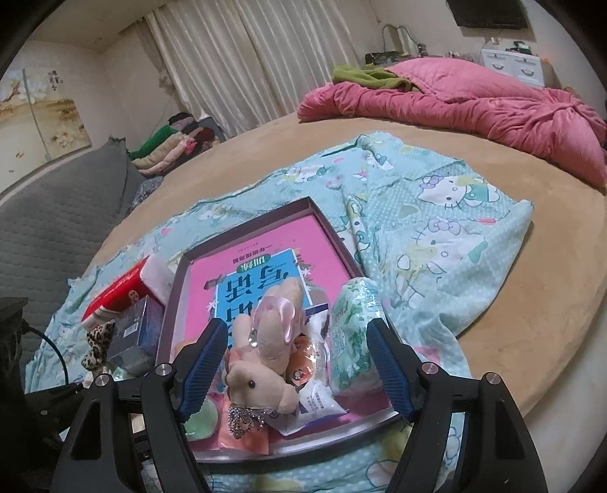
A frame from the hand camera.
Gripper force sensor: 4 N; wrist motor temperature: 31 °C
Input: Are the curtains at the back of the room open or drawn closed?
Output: Drawn closed
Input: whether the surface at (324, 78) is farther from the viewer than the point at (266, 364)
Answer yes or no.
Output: Yes
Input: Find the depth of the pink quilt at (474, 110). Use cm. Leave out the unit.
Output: 35.1
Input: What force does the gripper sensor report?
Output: 4 N
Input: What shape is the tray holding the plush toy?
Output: The tray is rectangular.
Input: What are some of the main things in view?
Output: A bed with a pink quilt and a light blue patterned sheet, a tray holding a plush toy and packages, a pile of folded clothes, curtains and a wall-mounted screen.
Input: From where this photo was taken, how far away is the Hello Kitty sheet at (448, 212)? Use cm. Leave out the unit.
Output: 24.8
